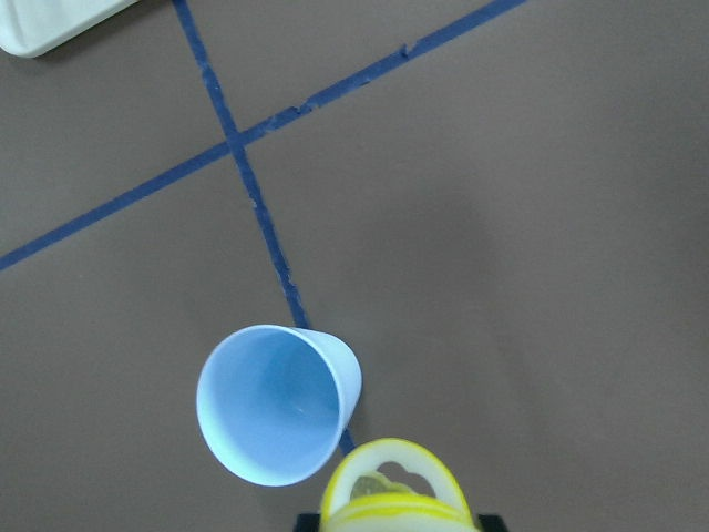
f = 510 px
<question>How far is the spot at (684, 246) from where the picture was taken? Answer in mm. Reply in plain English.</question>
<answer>The depth is 283 millimeters.</answer>
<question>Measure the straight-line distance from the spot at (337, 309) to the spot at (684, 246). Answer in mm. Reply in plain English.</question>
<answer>It comes to 203 millimeters.</answer>
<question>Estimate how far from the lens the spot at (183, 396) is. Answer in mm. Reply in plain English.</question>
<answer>354 millimeters from the camera.</answer>
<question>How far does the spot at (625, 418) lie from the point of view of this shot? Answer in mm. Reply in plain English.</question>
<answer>Around 287 millimeters.</answer>
